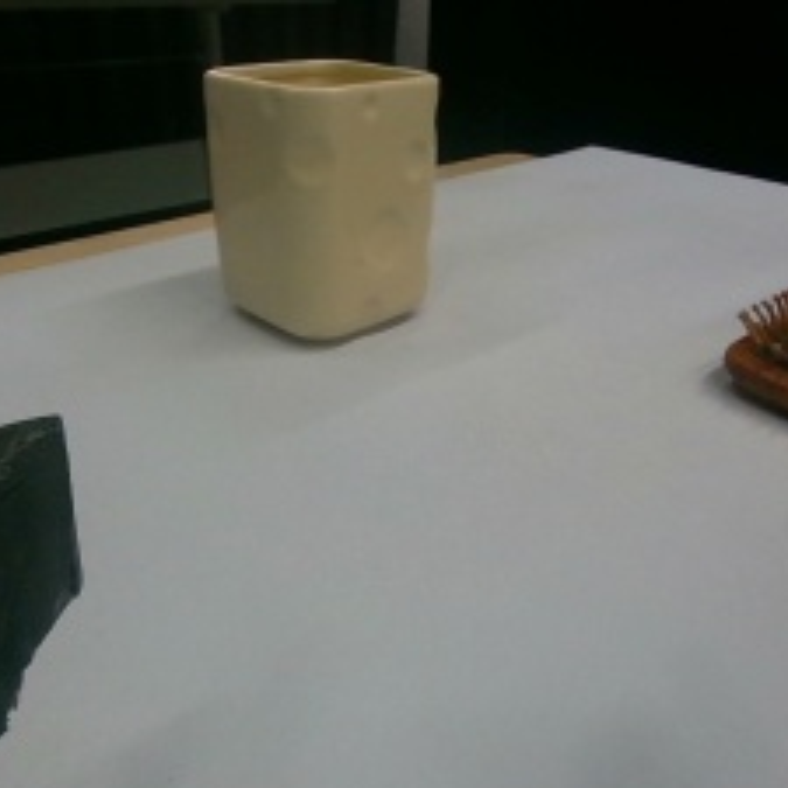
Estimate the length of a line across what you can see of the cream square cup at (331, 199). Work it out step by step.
Actual span ~ 10.0 cm
Edges: (211, 199), (432, 199)
Span in pixels = 432 - 211 = 221 px
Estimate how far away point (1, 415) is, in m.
0.290
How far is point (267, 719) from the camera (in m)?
0.176
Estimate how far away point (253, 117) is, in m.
0.307
